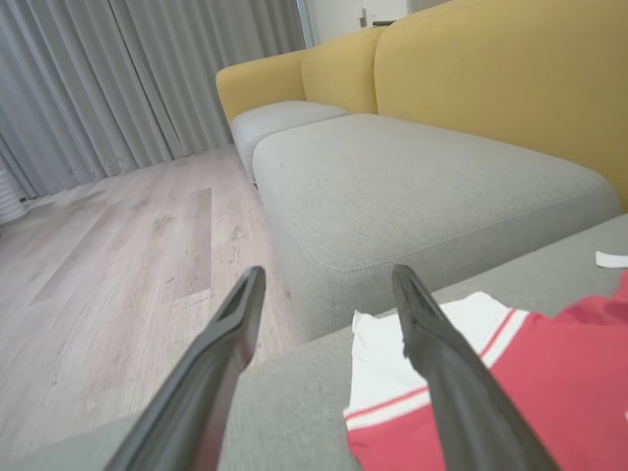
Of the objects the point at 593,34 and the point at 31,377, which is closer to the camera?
the point at 593,34

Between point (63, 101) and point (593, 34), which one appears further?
point (63, 101)

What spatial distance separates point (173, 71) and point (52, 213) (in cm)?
158.5

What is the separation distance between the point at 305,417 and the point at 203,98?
133.52 inches

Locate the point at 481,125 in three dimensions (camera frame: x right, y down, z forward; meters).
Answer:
(0.451, -0.298, 0.850)

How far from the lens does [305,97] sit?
2453 mm

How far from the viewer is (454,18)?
87.6cm

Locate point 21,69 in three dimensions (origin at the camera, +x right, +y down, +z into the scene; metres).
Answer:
(-2.411, -1.378, 2.650)

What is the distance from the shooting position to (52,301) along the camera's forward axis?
1.211 meters

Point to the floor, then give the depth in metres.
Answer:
(72, 261), 1.514 metres

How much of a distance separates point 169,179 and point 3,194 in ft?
3.771

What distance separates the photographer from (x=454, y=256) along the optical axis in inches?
17.39

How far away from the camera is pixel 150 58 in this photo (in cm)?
287.3

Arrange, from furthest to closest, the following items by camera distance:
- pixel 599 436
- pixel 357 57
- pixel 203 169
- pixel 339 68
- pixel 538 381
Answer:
pixel 203 169 > pixel 339 68 > pixel 357 57 > pixel 538 381 > pixel 599 436

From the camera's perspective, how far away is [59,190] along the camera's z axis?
3.061 m

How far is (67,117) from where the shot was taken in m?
2.849

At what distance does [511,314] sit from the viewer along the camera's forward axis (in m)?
0.237

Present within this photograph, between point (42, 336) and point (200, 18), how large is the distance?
289.4 centimetres
